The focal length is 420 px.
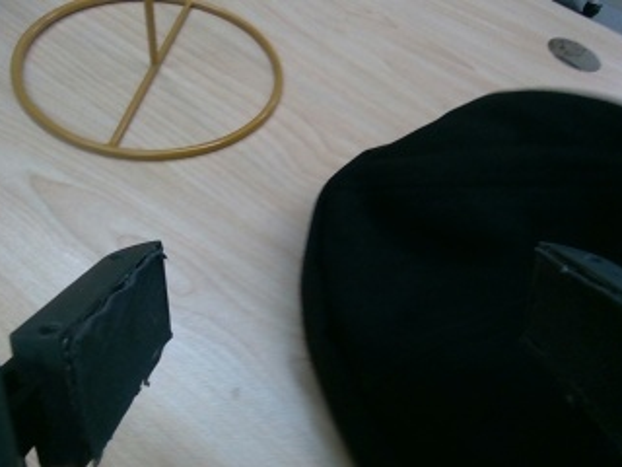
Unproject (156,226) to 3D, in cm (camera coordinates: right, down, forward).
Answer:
(-7.4, -0.3, 20.3)

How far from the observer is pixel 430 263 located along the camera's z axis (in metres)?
0.170

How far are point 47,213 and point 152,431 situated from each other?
113 millimetres

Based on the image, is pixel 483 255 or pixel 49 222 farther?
pixel 49 222

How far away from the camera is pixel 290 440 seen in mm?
163

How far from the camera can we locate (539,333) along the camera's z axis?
0.083 m

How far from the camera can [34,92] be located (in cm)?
23.5

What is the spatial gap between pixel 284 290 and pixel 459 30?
0.296 meters

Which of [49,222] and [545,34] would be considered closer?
[49,222]

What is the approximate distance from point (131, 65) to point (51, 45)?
0.049 metres

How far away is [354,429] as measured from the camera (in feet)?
0.534

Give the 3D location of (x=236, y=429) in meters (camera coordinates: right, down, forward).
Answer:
(-0.029, 0.075, 0.161)

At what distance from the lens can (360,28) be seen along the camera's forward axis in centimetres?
33.3

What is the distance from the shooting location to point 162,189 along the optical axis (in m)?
0.215

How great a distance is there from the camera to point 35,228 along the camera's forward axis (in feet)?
0.625

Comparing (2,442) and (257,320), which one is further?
(257,320)

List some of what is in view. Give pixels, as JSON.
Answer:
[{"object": "cap", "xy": [519, 242]}]

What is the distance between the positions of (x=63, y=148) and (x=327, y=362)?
0.173 meters
